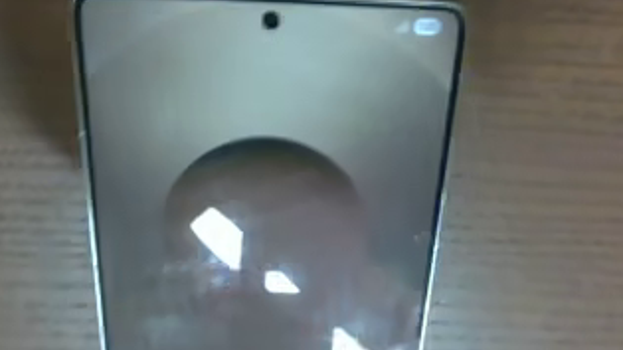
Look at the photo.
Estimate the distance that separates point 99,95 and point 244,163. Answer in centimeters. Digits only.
3.2
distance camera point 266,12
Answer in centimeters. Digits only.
12.9
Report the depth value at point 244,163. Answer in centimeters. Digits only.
13.8
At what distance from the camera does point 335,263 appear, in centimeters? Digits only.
14.8
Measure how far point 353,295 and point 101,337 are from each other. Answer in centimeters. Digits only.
6.1
